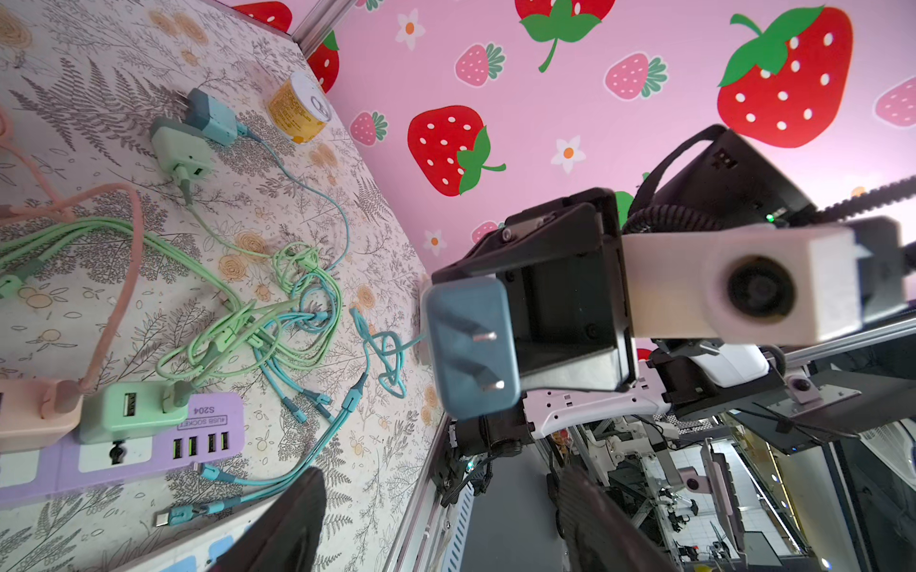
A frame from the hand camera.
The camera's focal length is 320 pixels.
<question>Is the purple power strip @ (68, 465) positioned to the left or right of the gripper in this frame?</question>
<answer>Left</answer>
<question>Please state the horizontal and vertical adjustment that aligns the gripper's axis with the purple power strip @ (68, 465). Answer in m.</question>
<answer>Left: 0.22 m, then down: 0.08 m</answer>
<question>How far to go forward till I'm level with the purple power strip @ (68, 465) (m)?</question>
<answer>0.07 m</answer>
